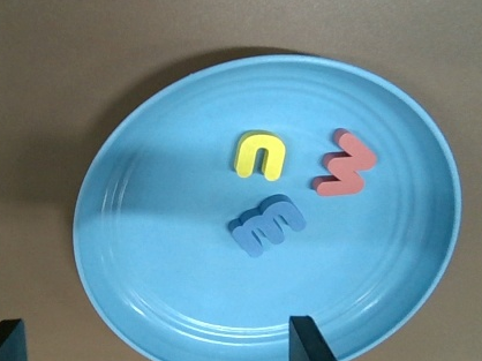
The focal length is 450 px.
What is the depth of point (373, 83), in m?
0.194
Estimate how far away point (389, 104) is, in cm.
20.6
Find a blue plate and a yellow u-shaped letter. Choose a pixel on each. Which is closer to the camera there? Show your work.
Blue plate: at (202, 306), depth: about 26.7 cm
Yellow u-shaped letter: at (256, 141), depth: about 21.9 cm
Comparison: 21.9 < 26.7
Closer to the camera: yellow u-shaped letter
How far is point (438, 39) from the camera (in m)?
0.212
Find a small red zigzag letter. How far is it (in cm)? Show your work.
Position in the image: (359, 158)
Edge pixels: (333, 196), (358, 140)
Span in the image = sqrt((358 - 333)^2 + (196 - 140)^2) = 61 px
Real span: about 3.2 cm
Distance from the camera = focal length * real span / span in the image = 450 * 3.2 / 61 = 23.6 cm
